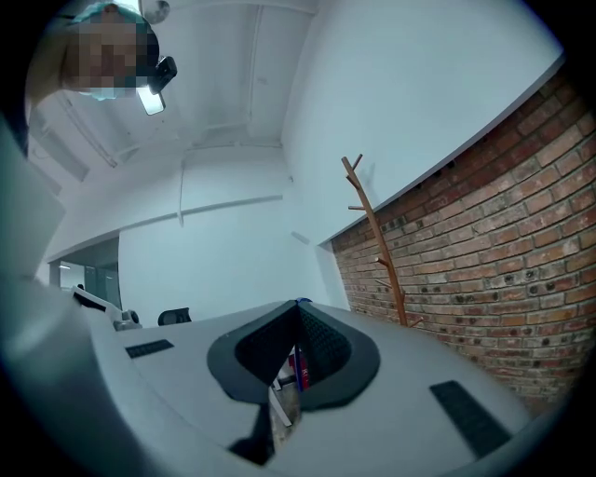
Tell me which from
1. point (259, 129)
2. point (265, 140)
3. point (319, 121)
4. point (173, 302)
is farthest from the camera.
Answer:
point (265, 140)

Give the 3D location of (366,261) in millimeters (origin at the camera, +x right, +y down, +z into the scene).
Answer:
(504, 186, 970)

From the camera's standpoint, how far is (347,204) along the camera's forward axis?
33.46 inches

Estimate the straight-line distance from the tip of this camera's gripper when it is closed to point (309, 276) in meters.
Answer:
1.373

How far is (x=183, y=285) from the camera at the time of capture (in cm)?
107.9

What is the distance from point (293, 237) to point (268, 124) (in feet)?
4.912

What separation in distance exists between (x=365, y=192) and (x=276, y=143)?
1.709 metres

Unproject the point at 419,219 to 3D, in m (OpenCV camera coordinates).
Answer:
(0.585, -0.081, 0.551)

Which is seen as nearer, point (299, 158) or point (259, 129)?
point (299, 158)

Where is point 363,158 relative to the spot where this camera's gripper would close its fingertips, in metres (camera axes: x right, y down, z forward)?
(0.346, -0.454, 0.528)

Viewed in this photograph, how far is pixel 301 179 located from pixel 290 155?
43.4 centimetres

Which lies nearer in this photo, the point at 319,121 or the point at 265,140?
the point at 319,121

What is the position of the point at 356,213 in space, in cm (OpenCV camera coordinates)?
(34.7, -13.4, 79.9)

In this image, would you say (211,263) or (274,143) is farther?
(274,143)

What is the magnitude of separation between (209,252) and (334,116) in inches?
60.01

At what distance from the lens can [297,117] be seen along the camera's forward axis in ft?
3.852

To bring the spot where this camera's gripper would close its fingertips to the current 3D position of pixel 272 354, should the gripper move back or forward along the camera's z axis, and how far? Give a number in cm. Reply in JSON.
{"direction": "back", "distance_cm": 3.4}

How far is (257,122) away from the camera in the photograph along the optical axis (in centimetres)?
145.1

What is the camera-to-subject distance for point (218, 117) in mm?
1261

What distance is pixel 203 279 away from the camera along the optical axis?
1.148 m

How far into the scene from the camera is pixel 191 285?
1.100 meters

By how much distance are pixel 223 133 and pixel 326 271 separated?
2.156 m

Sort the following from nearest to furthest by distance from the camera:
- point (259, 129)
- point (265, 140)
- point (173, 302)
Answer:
point (173, 302) < point (259, 129) < point (265, 140)

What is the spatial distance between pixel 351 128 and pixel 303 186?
835 mm

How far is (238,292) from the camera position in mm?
1207

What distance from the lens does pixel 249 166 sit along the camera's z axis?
159.0cm

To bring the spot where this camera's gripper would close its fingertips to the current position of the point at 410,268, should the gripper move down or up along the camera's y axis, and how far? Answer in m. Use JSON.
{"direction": "down", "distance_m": 0.124}
